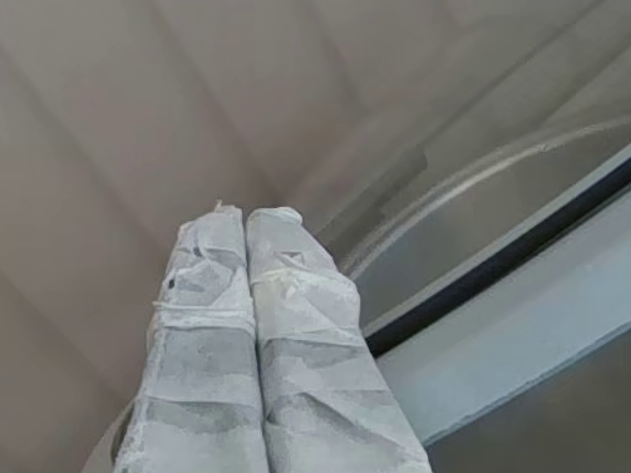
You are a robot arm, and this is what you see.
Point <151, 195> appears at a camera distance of 42.9 cm.
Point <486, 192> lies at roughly 40.1 cm from the camera.
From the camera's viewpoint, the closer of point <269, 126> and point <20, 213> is point <20, 213>.
